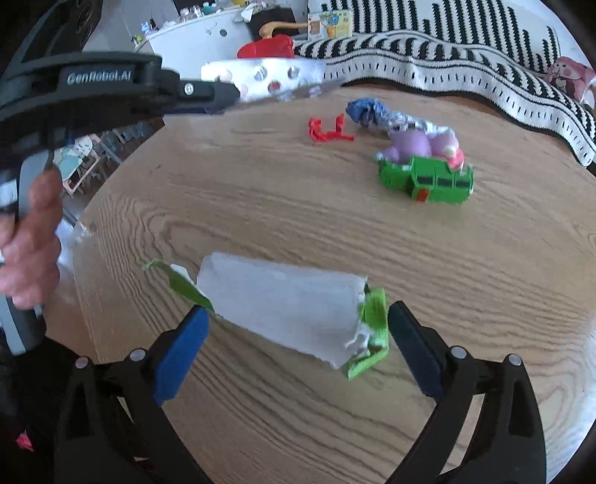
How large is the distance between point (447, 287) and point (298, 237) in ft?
0.377

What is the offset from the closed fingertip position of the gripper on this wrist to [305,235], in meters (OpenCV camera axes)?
(0.004, -0.043, 0.046)

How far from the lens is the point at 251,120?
342 millimetres

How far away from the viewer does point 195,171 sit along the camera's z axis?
28.8 cm

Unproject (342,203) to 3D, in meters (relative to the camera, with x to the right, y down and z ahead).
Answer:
(0.036, -0.034, 0.186)

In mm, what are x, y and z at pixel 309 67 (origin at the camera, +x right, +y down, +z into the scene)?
(7, -125, 126)

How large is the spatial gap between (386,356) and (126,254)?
0.962 feet

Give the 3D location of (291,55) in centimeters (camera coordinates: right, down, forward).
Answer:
(-3.1, -80.8, 73.1)

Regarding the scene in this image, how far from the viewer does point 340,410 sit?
0.332 ft

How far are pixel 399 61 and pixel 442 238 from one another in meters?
0.846

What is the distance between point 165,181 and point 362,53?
872mm

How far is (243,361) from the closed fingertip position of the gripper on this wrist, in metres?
0.054

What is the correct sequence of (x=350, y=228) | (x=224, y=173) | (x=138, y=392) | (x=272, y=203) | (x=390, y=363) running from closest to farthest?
(x=138, y=392) → (x=390, y=363) → (x=350, y=228) → (x=272, y=203) → (x=224, y=173)

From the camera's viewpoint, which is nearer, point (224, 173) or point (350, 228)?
point (350, 228)

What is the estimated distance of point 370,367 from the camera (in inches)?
4.39

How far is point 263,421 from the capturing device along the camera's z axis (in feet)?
0.344

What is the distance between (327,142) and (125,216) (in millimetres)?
316

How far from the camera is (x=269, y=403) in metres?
0.112

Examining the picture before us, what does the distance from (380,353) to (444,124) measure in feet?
0.937

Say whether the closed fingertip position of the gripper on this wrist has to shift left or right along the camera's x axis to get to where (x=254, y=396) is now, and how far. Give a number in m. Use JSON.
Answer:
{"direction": "left", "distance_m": 0.028}

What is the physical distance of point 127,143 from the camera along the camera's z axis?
256.9cm

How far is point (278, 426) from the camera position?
4.00 inches

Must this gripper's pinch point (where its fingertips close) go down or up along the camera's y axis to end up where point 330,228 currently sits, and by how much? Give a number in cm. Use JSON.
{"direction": "up", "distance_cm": 4.9}

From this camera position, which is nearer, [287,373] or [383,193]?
[287,373]

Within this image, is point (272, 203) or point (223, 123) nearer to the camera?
point (272, 203)

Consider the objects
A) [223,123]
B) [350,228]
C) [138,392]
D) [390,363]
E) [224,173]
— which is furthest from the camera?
[223,123]

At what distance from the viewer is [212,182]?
0.254m
